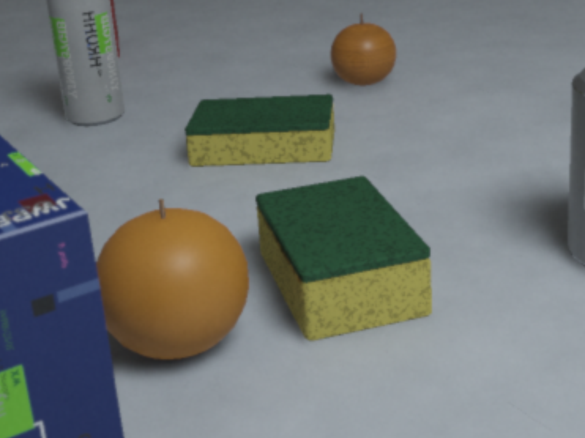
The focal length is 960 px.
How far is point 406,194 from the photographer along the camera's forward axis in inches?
26.29

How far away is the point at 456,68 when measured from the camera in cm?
92.8

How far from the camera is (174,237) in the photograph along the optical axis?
0.473 m

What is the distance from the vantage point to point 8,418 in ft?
0.884

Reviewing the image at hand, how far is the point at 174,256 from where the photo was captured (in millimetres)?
467

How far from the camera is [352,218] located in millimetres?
545

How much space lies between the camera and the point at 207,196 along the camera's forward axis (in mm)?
691

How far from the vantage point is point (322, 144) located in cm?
72.5
